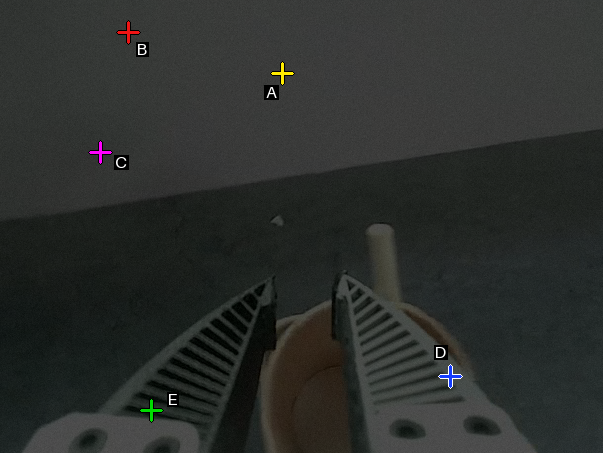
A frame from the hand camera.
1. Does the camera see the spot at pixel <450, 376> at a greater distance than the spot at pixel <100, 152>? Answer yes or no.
No.
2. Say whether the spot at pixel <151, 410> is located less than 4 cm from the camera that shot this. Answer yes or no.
No.
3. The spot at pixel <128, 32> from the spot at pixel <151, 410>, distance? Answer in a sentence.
The Euclidean distance from the spot at pixel <128, 32> to the spot at pixel <151, 410> measures 30.9 cm.
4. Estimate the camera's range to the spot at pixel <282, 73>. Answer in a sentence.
The spot at pixel <282, 73> has a depth from the camera of 36.5 cm.
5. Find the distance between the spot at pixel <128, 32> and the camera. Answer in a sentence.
The estimated depth of the spot at pixel <128, 32> from the camera is 32.0 cm.
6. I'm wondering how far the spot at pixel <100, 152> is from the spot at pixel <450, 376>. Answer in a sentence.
Measured point to point, the spot at pixel <450, 376> and the spot at pixel <100, 152> are 38.9 cm apart.
